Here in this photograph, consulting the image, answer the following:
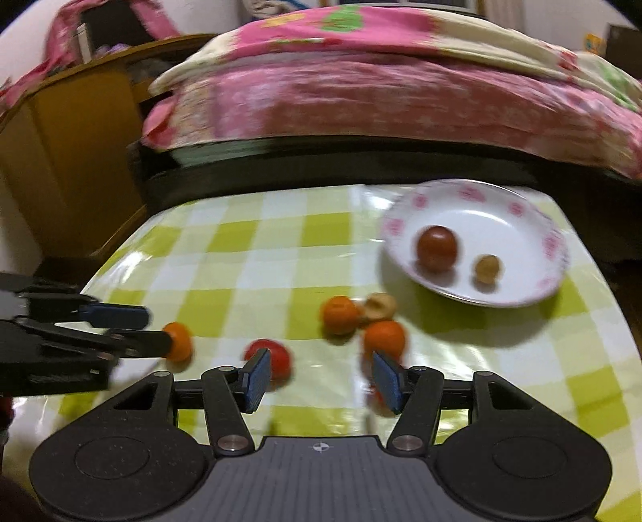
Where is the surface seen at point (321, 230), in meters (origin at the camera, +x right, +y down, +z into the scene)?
(-0.002, -0.059, 0.326)

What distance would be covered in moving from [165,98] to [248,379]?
19.53 inches

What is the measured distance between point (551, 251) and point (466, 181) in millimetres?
128

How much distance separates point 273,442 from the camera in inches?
2.24

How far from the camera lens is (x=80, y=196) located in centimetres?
57.3

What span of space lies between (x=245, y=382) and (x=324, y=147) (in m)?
0.337

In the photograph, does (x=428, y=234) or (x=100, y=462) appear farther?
(x=428, y=234)

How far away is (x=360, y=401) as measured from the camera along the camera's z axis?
7.51 inches

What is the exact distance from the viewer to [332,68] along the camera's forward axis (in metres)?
0.303

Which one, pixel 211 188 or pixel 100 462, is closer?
pixel 100 462

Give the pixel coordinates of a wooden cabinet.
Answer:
(72, 160)

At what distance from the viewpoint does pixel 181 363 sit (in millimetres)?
227

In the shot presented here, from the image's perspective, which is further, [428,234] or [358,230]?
[358,230]

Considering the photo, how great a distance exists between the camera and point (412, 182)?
357mm

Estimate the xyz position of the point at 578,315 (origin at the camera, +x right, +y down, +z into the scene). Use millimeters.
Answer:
(227, 29, 191)

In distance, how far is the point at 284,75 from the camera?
0.314 m

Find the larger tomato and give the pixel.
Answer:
[273,359]

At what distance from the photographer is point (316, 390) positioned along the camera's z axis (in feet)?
0.661

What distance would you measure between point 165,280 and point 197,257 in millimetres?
46
